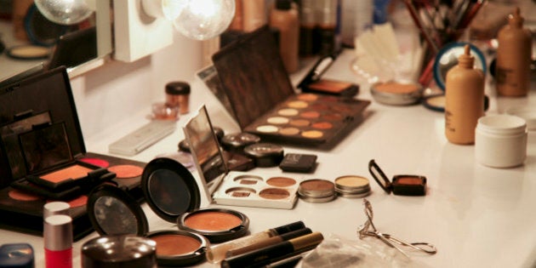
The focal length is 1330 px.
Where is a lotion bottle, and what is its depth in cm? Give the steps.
Position in the image: (464, 99)
Edge pixels: (459, 144), (468, 44)
Size in pixels = √((468 - 459)² + (144 - 44)²) = 100 px
Actual size ≈ 15.2 cm
Distance from the camera = focal length · actual size / size in pixels = 1330 · 15.2 / 100 = 202.2 cm
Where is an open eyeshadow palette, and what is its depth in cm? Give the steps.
Position in the image: (279, 98)
Edge pixels: (214, 54), (342, 137)
Size in pixels = √((342 - 214)² + (137 - 54)²) = 153 px
Actual size ≈ 24.3 cm
Distance from the camera = focal length · actual size / size in pixels = 1330 · 24.3 / 153 = 211.2 cm
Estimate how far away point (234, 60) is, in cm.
208.7
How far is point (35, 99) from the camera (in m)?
1.76
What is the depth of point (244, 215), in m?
1.71
